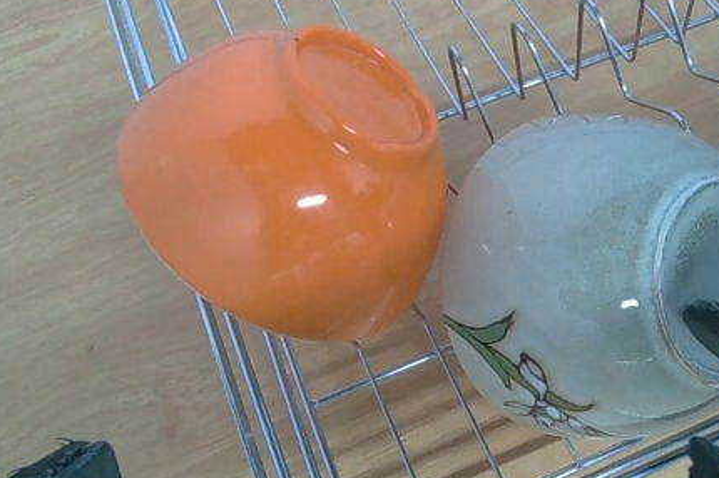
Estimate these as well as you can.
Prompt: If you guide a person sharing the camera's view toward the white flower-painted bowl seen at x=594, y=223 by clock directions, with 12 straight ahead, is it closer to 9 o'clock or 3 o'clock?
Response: 3 o'clock

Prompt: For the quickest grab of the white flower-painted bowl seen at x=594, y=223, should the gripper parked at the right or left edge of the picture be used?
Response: right

